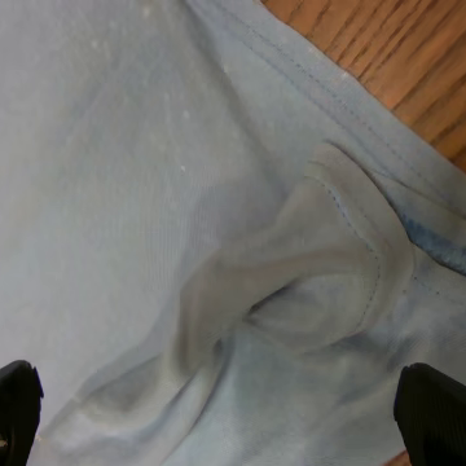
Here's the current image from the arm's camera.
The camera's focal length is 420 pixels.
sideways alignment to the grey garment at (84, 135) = Left by 6 centimetres.
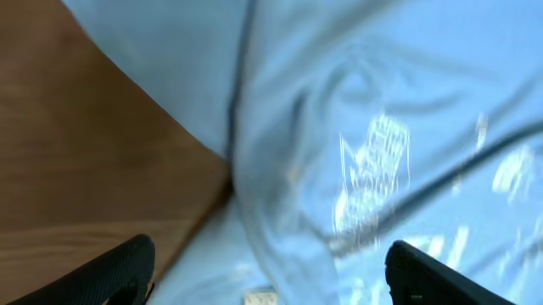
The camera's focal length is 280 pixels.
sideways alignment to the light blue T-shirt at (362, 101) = Right by 6 centimetres.
